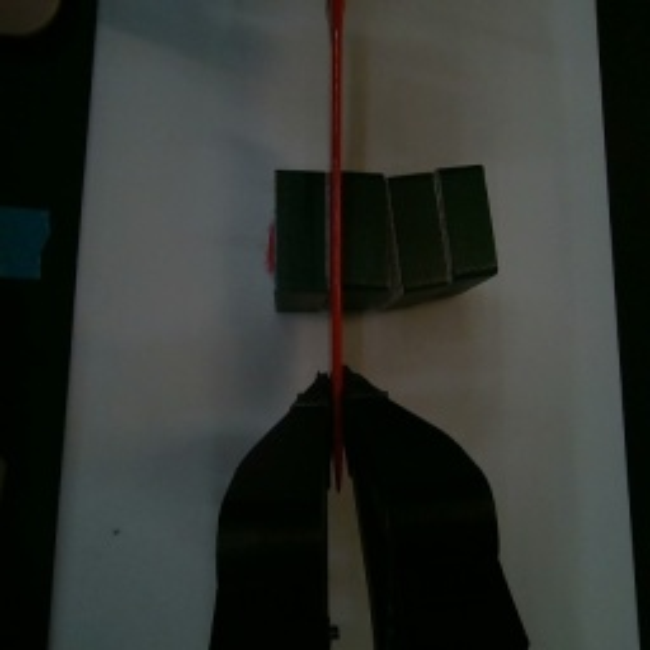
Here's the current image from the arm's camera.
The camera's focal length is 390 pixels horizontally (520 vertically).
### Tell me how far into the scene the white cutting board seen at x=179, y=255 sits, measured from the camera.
15.4 centimetres

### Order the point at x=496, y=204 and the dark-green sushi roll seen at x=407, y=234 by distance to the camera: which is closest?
the dark-green sushi roll seen at x=407, y=234

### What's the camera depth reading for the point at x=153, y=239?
15.3 centimetres

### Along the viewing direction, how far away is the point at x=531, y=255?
17.3 centimetres

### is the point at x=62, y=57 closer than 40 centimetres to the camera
yep

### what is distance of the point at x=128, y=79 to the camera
15.6 centimetres

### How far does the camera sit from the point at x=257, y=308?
15.7 centimetres

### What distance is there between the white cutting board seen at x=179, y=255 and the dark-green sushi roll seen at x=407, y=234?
8.8 centimetres

